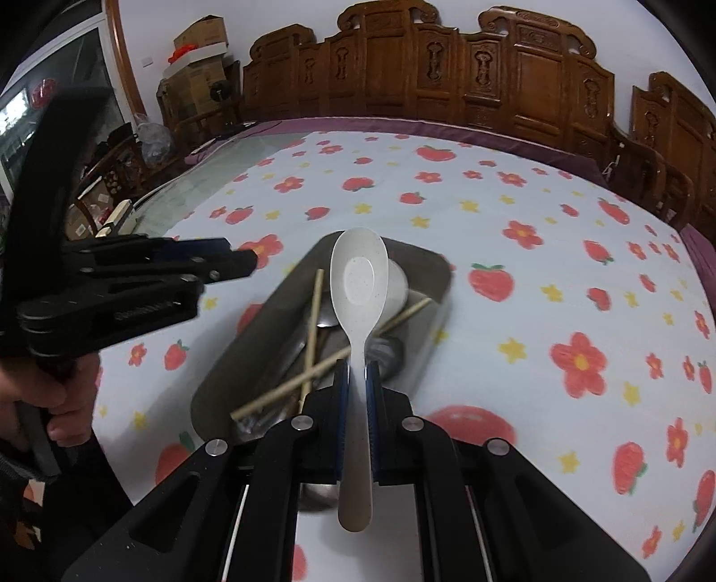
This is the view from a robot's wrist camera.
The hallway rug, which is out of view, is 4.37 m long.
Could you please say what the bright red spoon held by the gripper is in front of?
The spoon is off-white, not bright red.

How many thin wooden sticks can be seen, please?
Two

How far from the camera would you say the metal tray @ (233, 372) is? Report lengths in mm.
189 millimetres

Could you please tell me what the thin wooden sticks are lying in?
A grey tray

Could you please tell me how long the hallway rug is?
4.37 m

